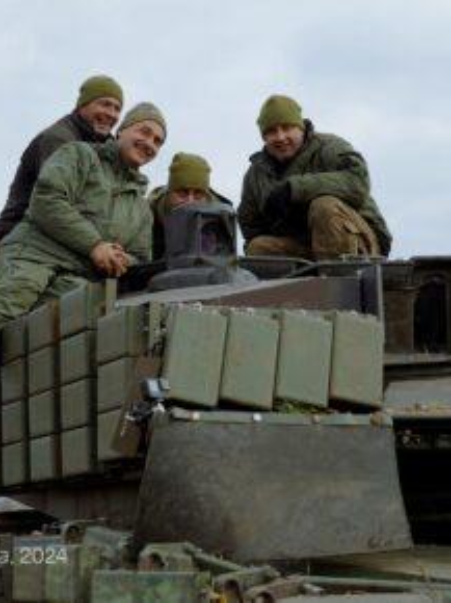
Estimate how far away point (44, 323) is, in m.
8.867
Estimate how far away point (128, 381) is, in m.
7.582
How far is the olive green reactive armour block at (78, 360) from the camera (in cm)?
835.2
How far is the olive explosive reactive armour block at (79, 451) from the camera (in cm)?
827.3
